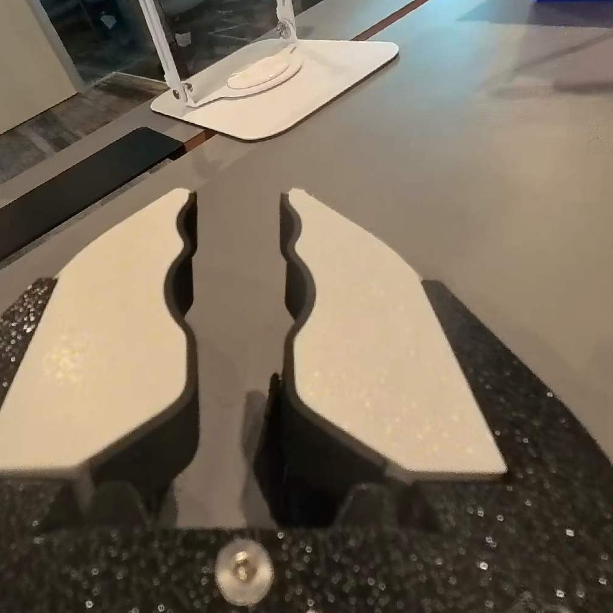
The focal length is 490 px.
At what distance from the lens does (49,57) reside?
10.041ft

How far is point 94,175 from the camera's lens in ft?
1.304

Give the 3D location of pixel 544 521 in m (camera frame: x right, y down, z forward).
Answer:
(0.027, 0.024, 0.067)

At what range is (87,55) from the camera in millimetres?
3251

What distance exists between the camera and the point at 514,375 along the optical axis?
8.4 centimetres

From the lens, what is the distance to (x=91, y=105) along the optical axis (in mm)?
2989

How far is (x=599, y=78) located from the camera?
0.974 ft

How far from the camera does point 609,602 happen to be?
0.203 feet

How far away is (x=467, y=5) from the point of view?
436 millimetres

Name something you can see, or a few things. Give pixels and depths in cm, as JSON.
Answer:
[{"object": "grey table", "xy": [540, 183], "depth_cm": 24.8}]
